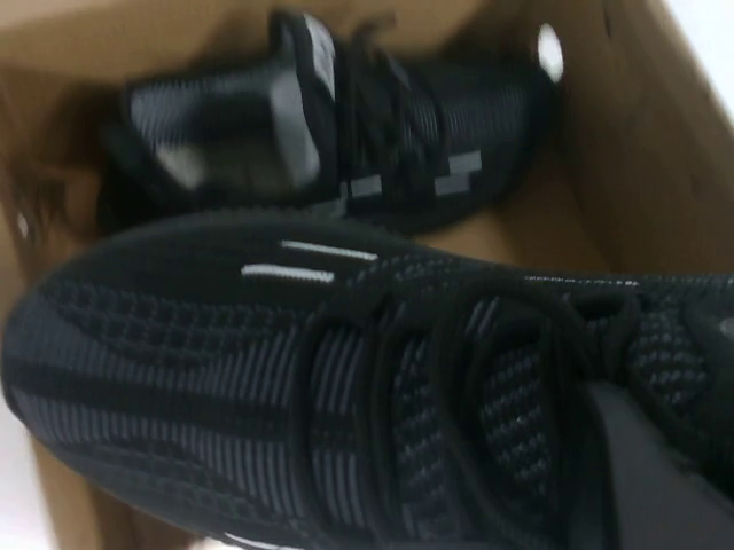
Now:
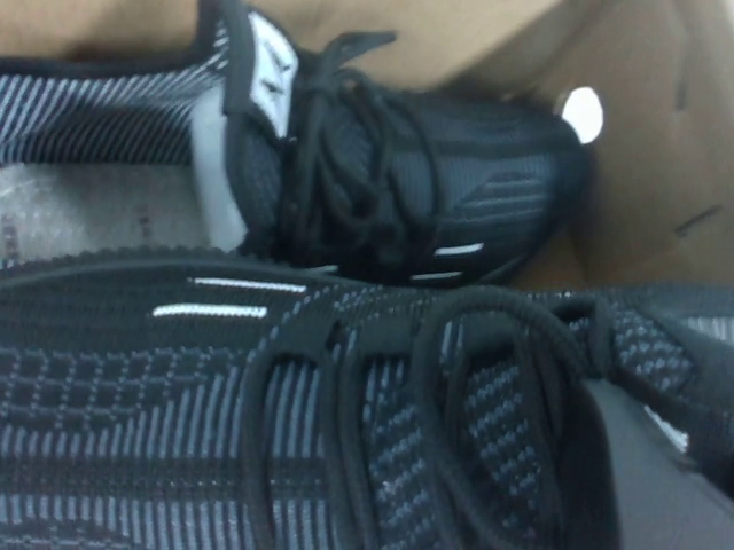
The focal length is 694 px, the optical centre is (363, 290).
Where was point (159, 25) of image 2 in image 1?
[246, 37]
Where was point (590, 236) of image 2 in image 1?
[569, 148]
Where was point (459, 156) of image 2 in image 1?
[456, 97]
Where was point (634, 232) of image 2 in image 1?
[598, 138]
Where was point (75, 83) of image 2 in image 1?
[197, 82]
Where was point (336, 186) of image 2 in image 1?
[372, 126]
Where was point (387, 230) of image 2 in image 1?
[411, 154]
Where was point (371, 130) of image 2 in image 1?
[391, 86]
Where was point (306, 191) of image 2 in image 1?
[353, 132]
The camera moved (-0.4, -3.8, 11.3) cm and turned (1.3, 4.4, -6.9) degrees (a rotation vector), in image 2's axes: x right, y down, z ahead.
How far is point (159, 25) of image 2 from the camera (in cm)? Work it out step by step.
Match in image 1: (246, 37)
Lens distortion: small
Without the rotation = (246, 37) rotated by (-1.3, -4.4, 6.9) degrees = (222, 36)
Shift in x = 222 − 159 = 63 px
Pixels from centre = 222 − 363 = -141 px
Depth = (focal length × move right − pixels from centre × move ahead) ÷ shift = (694 × (-0.4) − (-141) × 11.3) ÷ 63 = (-277.6 − (-1593.3)) ÷ 63 = 1315.7 ÷ 63 = 20.9 cm
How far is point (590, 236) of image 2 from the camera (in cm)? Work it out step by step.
Match in image 1: (569, 148)
Lens distortion: small
Without the rotation = (569, 148) rotated by (-1.3, -4.4, 6.9) degrees = (526, 189)
Shift in x = 526 − 590 = -64 px
Pixels from centre = 526 − 363 = 163 px
Depth = (focal length × move right − pixels from centre × move ahead) ÷ shift = (694 × (-0.4) − 163 × 11.3) ÷ (-64) = (-277.6 − 1841.9) ÷ (-64) = -2119.5 ÷ (-64) = 33.1 cm
